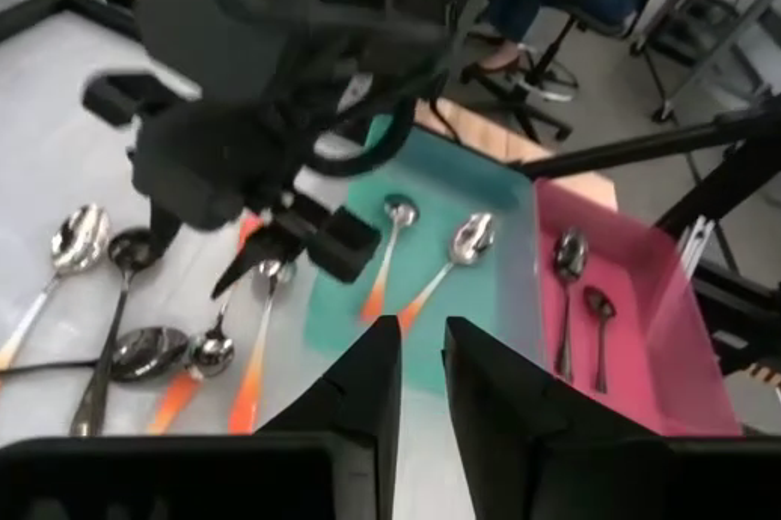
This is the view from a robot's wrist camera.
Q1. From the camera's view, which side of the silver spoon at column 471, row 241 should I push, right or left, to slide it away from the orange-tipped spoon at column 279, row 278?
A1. Left

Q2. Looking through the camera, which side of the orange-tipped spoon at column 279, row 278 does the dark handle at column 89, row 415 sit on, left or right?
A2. Left

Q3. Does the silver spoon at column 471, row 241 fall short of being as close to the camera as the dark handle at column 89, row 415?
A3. Yes

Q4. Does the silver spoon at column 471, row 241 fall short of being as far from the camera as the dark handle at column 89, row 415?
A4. No

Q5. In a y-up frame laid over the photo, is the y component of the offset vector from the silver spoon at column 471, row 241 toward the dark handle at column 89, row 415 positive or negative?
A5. Negative

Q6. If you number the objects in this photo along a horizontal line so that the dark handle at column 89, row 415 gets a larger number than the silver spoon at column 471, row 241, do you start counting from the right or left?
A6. Right

